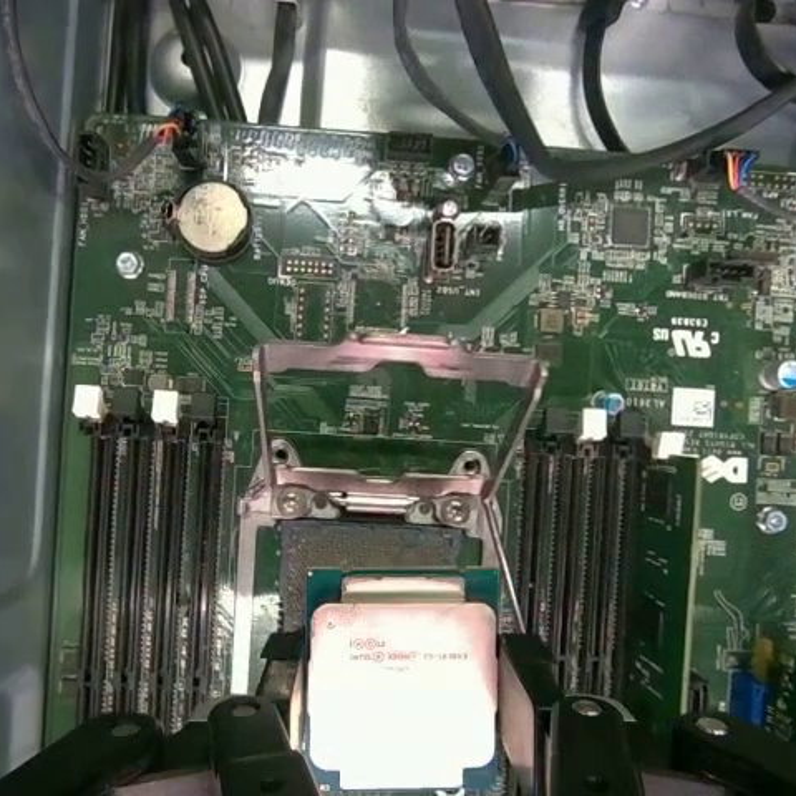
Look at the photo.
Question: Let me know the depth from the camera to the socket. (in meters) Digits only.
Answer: 0.187

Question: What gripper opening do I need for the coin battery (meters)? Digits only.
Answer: 0.022

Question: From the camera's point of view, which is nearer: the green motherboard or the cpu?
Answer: cpu

